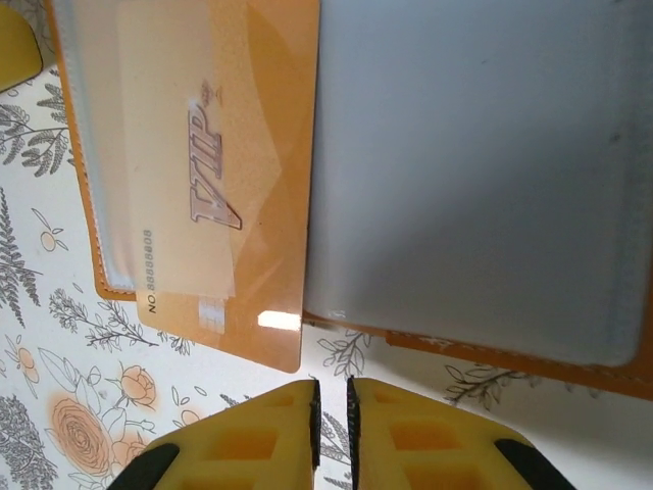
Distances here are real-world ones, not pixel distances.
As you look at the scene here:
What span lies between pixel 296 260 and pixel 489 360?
0.160ft

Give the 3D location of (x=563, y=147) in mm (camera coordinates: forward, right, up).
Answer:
(70, 42, 17)

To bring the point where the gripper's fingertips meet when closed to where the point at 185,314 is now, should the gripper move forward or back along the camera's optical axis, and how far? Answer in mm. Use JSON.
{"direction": "forward", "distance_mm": 17}

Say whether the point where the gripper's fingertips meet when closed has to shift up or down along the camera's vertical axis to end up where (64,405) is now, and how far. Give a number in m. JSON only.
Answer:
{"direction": "down", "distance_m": 0.036}

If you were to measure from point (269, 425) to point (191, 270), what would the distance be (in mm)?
52

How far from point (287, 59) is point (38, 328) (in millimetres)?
162

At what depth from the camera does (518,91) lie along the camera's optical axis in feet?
0.234

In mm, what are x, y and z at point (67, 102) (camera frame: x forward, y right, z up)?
(117, -78, 42)

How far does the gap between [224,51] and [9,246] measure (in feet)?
0.461

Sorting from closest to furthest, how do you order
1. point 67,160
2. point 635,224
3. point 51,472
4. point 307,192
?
1. point 635,224
2. point 307,192
3. point 67,160
4. point 51,472

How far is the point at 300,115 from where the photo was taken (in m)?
0.086

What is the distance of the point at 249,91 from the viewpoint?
88 millimetres

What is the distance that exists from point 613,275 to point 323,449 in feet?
0.294

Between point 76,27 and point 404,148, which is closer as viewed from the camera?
point 404,148

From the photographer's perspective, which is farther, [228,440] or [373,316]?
[373,316]

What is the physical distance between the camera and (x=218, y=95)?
0.092m

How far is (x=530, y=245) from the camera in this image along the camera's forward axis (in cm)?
7.6

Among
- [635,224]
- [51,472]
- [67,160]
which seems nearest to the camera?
[635,224]

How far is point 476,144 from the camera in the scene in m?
0.076

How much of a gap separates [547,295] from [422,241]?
2.6 centimetres

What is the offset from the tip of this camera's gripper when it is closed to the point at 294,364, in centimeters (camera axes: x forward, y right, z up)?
(0.9, -1.0, 0.5)

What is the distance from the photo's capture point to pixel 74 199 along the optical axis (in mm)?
139

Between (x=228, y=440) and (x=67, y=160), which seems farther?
(x=67, y=160)

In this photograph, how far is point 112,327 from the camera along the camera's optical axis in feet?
0.483

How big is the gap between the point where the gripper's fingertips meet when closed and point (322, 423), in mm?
28

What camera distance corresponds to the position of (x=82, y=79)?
0.358ft

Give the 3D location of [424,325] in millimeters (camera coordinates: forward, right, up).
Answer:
(88, 21, -18)
